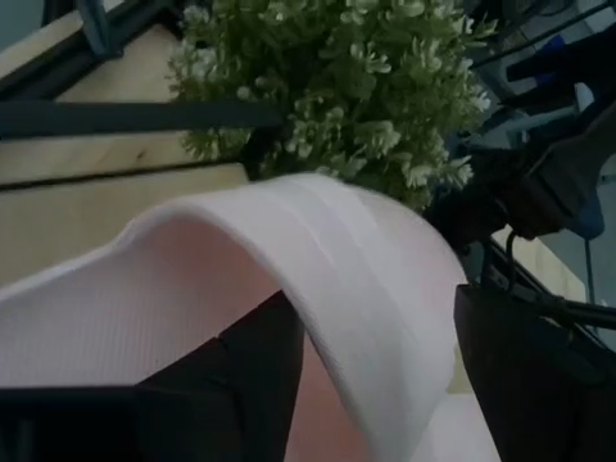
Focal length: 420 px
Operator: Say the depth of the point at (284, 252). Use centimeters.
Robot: 9.3 cm
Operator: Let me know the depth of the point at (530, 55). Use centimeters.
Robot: 198.5 cm
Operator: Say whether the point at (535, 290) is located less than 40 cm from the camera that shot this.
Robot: no
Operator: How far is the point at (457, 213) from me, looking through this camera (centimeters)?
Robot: 44.0 cm
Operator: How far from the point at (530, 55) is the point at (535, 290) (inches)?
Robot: 76.3 in
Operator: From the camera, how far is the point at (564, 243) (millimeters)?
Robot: 2618 mm
